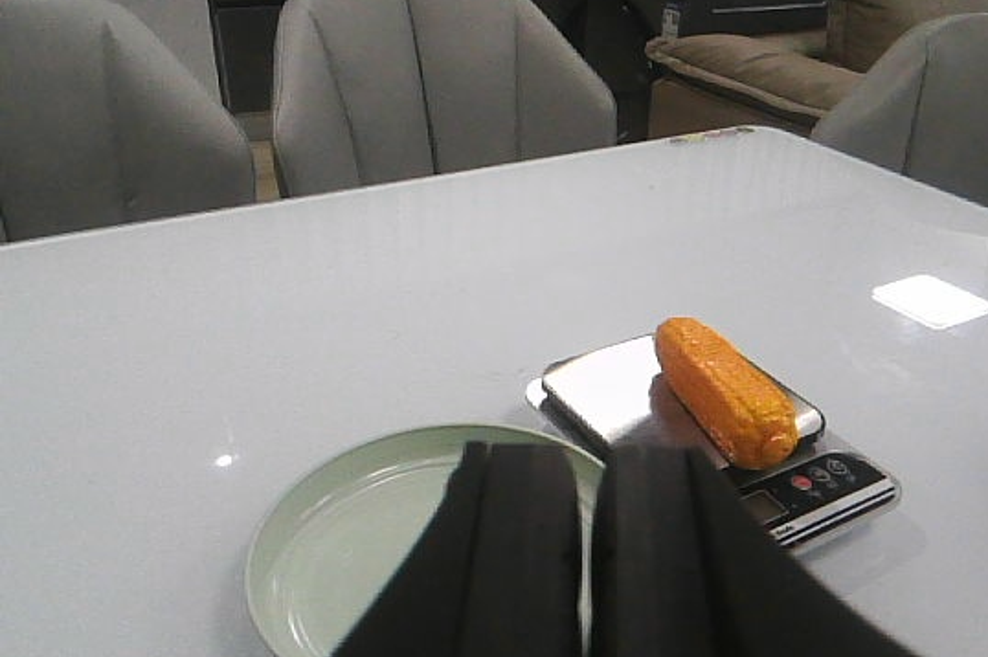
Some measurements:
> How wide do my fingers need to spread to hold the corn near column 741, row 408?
4.3 centimeters
